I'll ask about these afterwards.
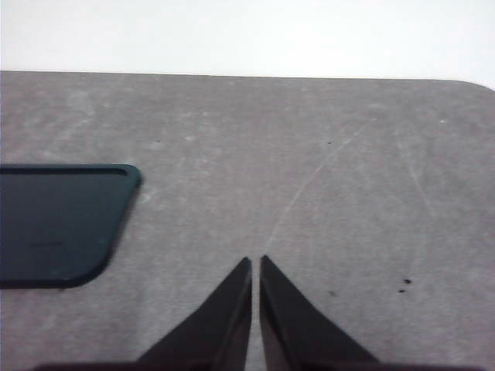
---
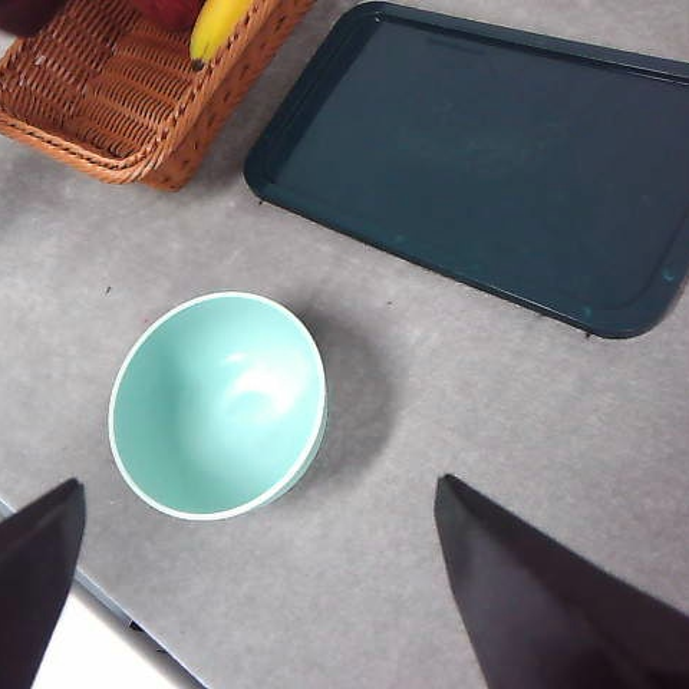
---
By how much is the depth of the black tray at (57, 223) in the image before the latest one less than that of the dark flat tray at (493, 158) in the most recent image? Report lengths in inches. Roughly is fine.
3
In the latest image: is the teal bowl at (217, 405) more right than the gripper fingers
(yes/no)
no
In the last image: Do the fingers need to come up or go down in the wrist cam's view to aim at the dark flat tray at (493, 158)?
up
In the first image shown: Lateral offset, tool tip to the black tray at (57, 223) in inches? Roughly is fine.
7 to the left
